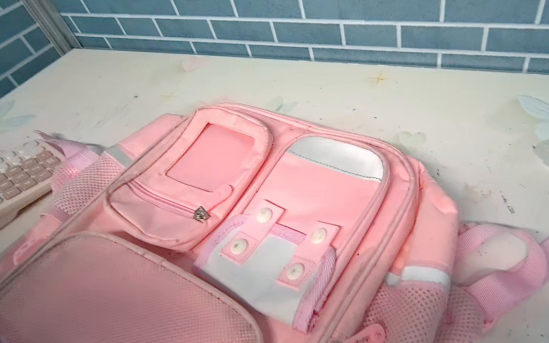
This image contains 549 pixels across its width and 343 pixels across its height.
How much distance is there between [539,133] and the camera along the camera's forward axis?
13.79 inches

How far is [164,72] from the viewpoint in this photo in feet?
2.187

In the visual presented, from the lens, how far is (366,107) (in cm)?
46.2

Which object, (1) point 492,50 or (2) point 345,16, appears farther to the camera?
(2) point 345,16

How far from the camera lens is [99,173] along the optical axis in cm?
43.2

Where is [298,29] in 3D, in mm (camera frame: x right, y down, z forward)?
(46, -222, 587)

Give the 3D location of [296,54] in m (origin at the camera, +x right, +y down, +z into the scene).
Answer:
(0.045, -0.194, 0.623)

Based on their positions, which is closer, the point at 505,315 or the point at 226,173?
the point at 505,315

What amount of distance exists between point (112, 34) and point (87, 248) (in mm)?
593

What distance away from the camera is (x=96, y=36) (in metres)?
0.834

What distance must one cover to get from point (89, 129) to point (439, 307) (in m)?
0.555

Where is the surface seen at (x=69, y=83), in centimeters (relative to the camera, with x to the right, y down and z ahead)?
(-35.2, -14.8, 72.2)

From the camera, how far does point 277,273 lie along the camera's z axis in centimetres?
27.7

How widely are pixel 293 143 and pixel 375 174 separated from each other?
0.093 metres

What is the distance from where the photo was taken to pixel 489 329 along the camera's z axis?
0.242 m

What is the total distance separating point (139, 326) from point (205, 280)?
50mm

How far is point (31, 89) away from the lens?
74.2 cm

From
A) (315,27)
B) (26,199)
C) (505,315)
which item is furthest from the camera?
(315,27)

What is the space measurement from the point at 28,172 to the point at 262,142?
12.89 inches

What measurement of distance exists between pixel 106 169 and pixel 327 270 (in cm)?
28.7

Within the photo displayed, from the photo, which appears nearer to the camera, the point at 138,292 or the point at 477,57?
the point at 138,292

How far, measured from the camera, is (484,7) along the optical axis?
16.67 inches

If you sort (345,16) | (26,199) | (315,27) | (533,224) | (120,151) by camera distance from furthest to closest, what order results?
1. (315,27)
2. (345,16)
3. (26,199)
4. (120,151)
5. (533,224)
